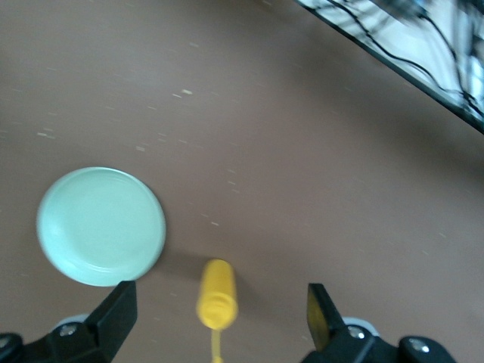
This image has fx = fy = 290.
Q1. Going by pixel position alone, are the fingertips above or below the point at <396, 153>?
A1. below

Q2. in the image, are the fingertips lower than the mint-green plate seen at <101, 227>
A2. yes

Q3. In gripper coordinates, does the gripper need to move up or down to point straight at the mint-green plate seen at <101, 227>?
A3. down

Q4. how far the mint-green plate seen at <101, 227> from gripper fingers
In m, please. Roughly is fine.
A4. 0.40

